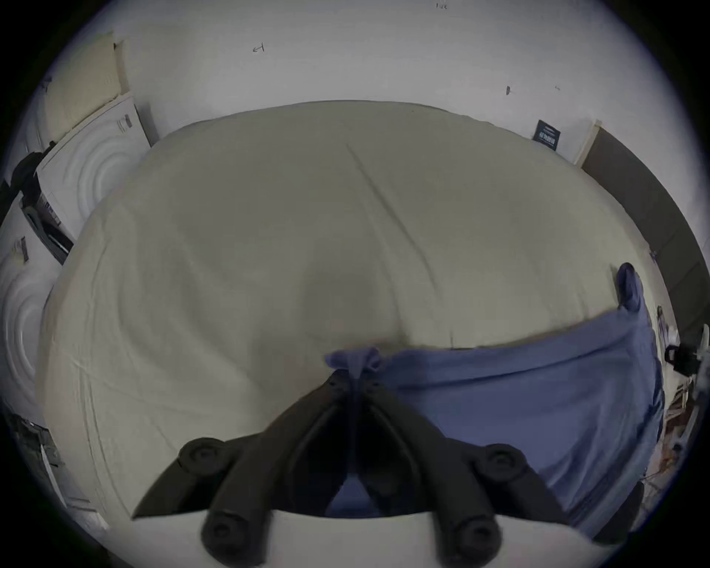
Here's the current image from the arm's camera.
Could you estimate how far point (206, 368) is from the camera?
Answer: 4.3 inches
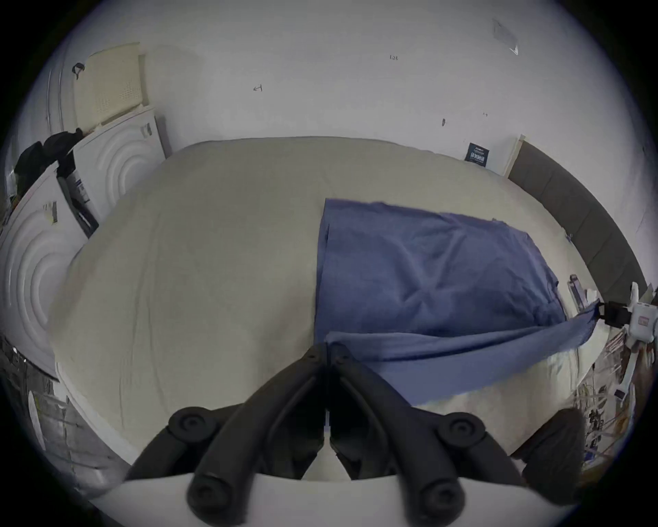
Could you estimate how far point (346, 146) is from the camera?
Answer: 27.4 inches
